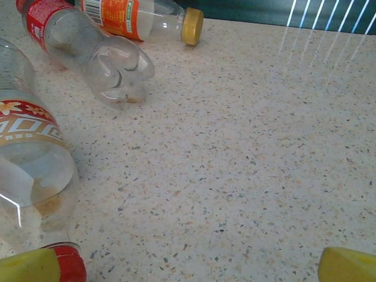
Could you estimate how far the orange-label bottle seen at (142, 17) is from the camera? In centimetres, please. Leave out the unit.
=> 32.1
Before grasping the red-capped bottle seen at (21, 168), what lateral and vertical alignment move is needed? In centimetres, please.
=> left 9.5, then up 0.3
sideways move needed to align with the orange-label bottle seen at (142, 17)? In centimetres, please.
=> left 5.3
